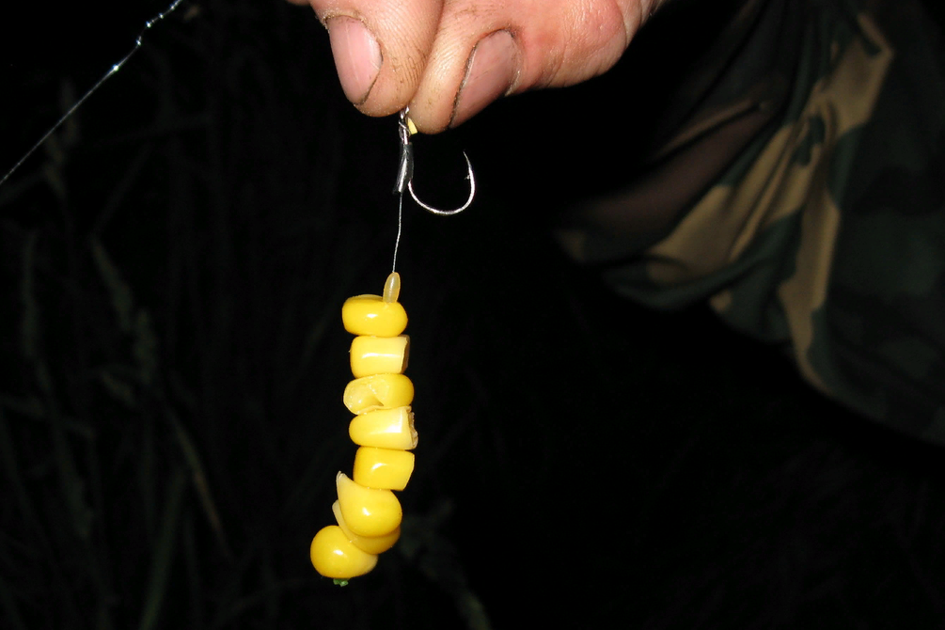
> Looking at the picture, what's the actual width of the corn on the line at pixel (x=371, y=436)? Reply in plain English.
1.0 centimeters
> Can you tell me whether the corn on the line at pixel (x=371, y=436) or the yellow corn kernel at pixel (x=338, y=555) is the bigger object? Reply in plain English.
The bigger one is the corn on the line.
> What's the distance from my viewpoint to the silver metal hook at pixel (x=408, y=171)? Reply in plain English.
Looks like 16.7 centimeters.
> How far off is the yellow corn kernel at pixel (x=338, y=555) from whoever took this picture? Reply in plain English.
16.0 centimeters from the camera.
